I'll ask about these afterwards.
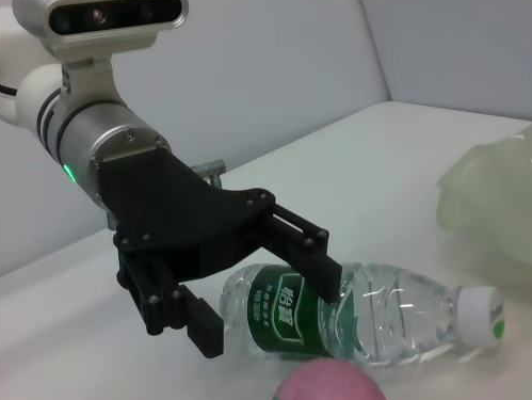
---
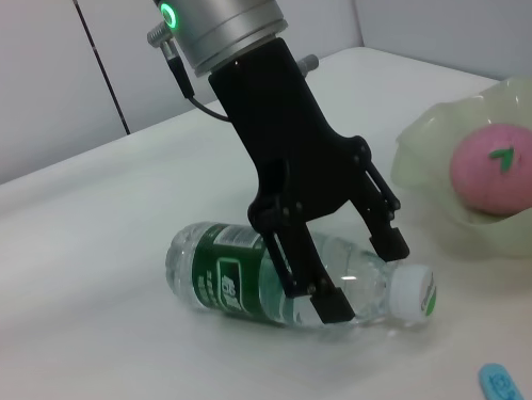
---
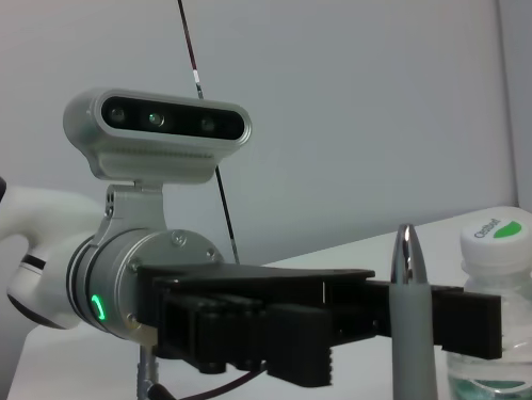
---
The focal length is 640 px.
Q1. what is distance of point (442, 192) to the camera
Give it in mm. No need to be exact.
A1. 794

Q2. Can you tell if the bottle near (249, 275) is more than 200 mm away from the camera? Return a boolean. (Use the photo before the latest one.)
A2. True

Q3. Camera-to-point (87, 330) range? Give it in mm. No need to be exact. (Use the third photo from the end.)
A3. 577

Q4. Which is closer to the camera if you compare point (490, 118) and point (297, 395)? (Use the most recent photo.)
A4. point (297, 395)

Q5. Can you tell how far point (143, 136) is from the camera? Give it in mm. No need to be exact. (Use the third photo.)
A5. 284

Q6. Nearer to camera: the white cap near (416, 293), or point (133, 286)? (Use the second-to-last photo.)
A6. white cap near (416, 293)

